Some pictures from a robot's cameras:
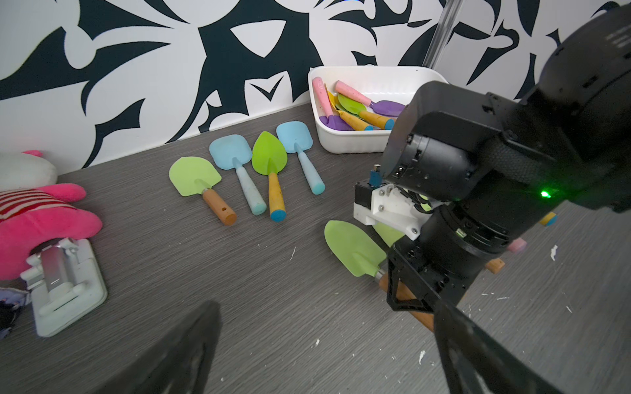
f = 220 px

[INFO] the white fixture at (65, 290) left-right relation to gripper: left
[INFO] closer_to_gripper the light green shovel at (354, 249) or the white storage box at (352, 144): the light green shovel
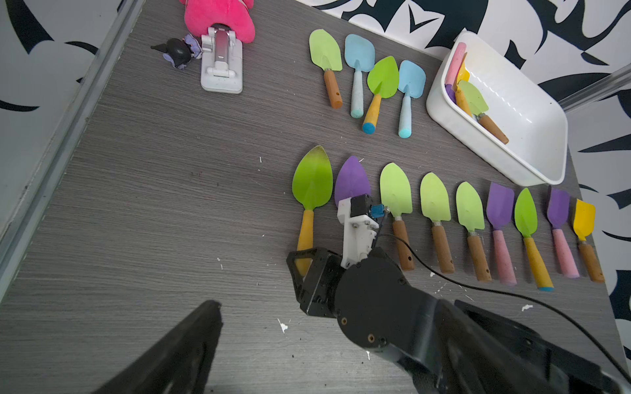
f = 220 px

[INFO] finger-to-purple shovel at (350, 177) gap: 317 millimeters
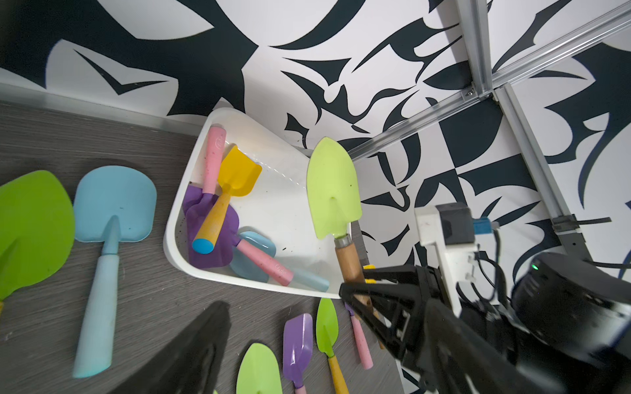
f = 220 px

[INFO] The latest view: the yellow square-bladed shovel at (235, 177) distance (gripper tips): 330 millimeters
